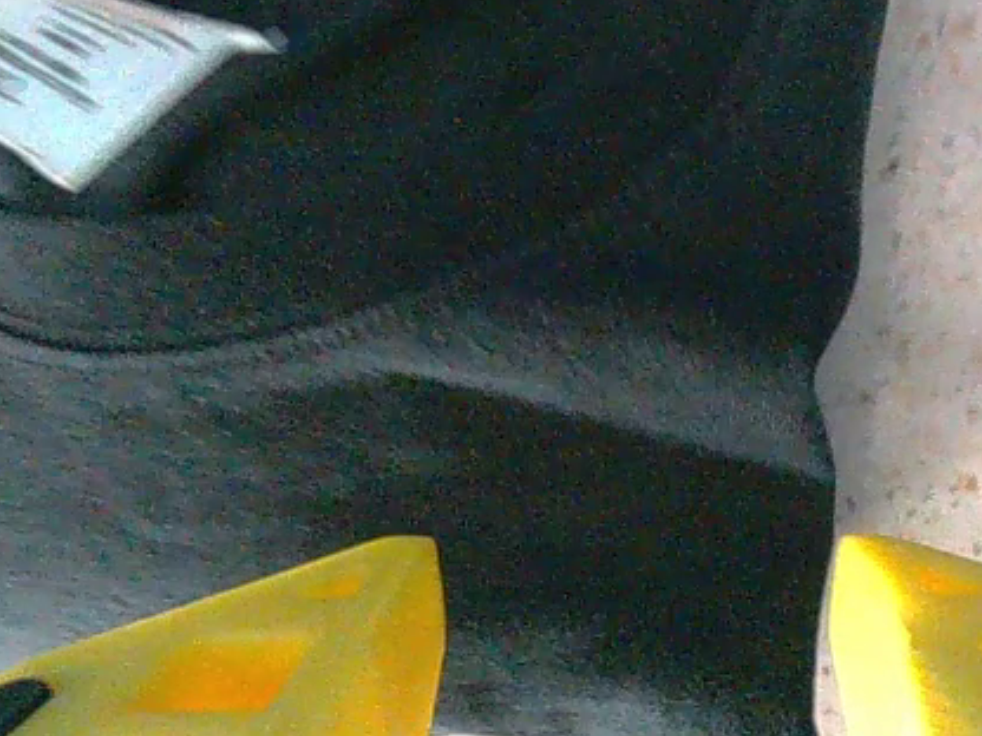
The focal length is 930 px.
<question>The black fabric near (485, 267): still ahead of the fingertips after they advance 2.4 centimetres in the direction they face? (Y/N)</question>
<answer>Y</answer>
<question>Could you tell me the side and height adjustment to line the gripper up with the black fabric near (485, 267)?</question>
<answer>left 2.2 centimetres, up 0.6 centimetres</answer>
